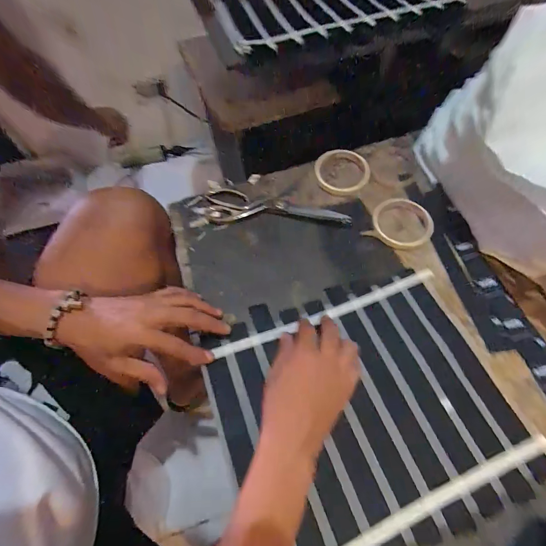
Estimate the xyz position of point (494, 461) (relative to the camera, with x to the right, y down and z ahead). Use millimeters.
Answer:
(236, 200, 304)

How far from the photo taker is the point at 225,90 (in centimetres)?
57.8

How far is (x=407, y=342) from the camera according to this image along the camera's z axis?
378 mm

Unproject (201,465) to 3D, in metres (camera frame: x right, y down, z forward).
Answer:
(-0.159, 0.430, 0.666)

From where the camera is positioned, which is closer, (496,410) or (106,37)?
(496,410)

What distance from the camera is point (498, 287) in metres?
0.405

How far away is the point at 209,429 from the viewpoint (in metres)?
0.679

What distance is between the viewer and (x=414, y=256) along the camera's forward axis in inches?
17.00

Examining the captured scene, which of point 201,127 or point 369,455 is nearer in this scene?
point 369,455

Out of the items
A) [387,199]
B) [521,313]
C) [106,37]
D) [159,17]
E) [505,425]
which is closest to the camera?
[505,425]

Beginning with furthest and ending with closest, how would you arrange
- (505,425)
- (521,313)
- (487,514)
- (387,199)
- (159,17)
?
(159,17) > (387,199) > (521,313) > (505,425) > (487,514)

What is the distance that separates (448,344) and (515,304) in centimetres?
11.4

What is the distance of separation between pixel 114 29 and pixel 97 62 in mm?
159

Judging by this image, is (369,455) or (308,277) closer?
(369,455)

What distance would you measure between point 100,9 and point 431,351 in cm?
108.2

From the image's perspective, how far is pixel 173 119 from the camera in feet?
3.360

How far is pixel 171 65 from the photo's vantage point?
2.295 feet

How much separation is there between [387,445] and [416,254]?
0.852 ft

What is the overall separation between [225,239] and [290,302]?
14.3 cm

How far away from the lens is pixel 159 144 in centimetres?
112.4

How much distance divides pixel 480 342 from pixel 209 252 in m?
0.389

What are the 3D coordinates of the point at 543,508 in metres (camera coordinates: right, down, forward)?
(0.269, 0.234, 0.281)

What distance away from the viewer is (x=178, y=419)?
67.1 cm
